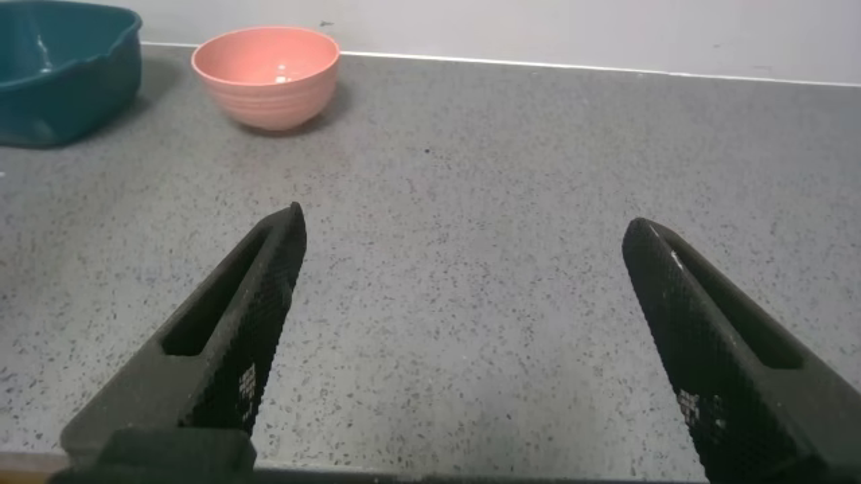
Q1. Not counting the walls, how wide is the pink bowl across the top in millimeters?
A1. 139

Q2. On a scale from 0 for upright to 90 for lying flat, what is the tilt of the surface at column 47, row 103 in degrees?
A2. 15

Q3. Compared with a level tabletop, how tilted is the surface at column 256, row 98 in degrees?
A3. 74

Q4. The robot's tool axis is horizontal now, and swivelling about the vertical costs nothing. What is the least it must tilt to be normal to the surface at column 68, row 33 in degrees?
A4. 23

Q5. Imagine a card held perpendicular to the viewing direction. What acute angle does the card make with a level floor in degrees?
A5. 45

